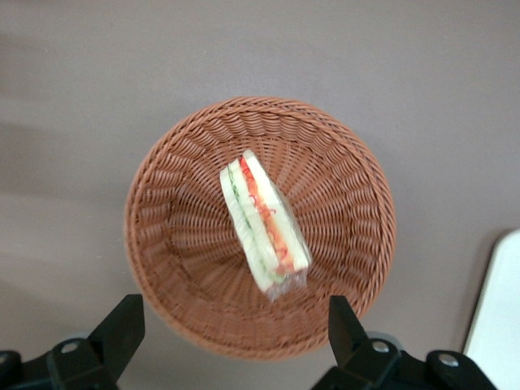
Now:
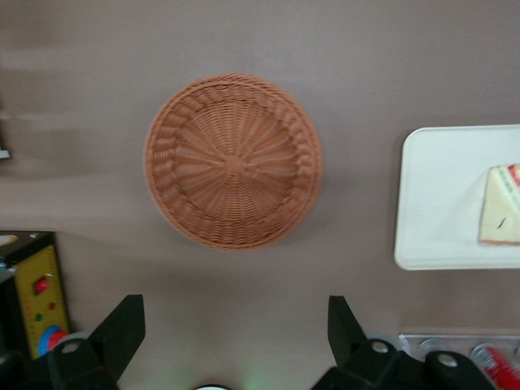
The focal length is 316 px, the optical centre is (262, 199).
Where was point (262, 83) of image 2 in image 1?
[334, 124]
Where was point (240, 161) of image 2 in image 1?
hidden
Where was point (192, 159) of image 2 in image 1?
[200, 208]
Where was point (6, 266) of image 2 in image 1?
out of view
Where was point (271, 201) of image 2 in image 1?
[300, 290]
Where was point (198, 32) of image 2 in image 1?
[250, 35]
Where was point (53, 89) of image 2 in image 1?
[18, 65]
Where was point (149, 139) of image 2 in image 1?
[145, 168]
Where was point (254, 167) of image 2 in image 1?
hidden
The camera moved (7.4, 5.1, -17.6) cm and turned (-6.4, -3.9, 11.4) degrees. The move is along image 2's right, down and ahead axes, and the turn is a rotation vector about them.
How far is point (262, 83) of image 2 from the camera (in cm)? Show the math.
Same point in image 1: (334, 124)
Lens distortion: small
With the camera's turn undone = (334, 124) rotated by (6.4, 3.9, -11.4) degrees = (339, 68)
Disparity in x = 339 − 262 = 77 px
Pixels from centre = 339 − 262 = 77 px
Depth = (focal length × move right − pixels from centre × move ahead) / disparity = (316 × 7.4 − 77 × (-17.6)) / 77 = (2338.4 − (-1355.2)) / 77 = 3693.6 / 77 = 48.0 cm
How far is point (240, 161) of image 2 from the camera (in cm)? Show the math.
Same point in image 1: hidden, so can't triangulate
Estimated depth ≈ 55.6 cm
